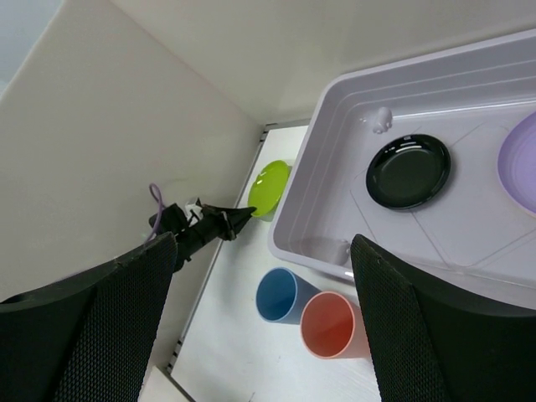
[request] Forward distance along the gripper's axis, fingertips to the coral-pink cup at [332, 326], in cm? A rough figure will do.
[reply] 9 cm.
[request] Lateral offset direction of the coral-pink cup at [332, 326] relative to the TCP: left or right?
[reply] Right.
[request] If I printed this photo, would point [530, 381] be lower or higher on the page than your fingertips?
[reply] Lower.
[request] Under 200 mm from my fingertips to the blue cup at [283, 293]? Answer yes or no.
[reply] No.
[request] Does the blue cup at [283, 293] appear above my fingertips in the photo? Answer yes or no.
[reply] No.
